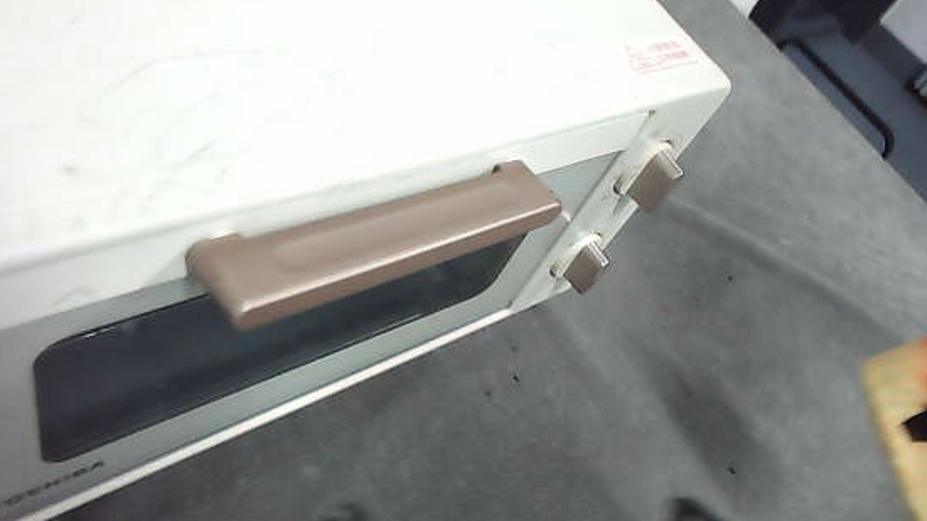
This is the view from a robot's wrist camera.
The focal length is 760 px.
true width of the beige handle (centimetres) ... 3
